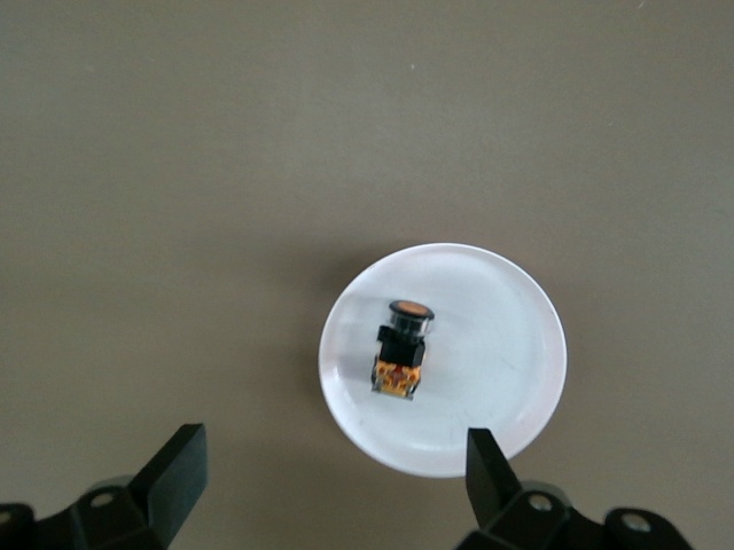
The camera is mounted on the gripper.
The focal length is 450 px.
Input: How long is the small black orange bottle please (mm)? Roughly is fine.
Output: 71
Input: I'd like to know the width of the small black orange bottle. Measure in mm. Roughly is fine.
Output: 33
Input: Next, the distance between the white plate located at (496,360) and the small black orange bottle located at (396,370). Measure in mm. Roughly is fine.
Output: 81
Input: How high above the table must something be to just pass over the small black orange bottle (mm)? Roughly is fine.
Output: 36
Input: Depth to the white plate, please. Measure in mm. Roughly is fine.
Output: 343
